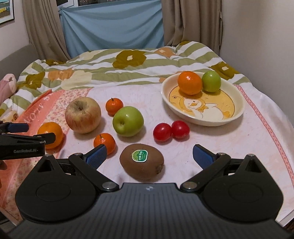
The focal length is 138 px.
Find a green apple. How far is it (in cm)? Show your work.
Location: (128, 121)
Endpoints: (114, 130), (141, 113)
Span in the image = √((141 − 114)² + (130 − 113)²) = 32 px
Physical span ≈ 5.3 cm
Distance = focal length × physical span / span in the image = 138 × 5.3 / 32 = 22.9 cm
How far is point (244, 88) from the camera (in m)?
0.348
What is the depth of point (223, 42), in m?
1.159
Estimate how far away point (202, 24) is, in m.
1.108
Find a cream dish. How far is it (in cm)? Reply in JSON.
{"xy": [237, 114], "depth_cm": 23.4}
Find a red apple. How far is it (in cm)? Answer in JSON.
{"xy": [83, 115], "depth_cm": 22.1}
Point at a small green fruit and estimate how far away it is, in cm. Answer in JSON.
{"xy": [211, 81], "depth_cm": 30.6}
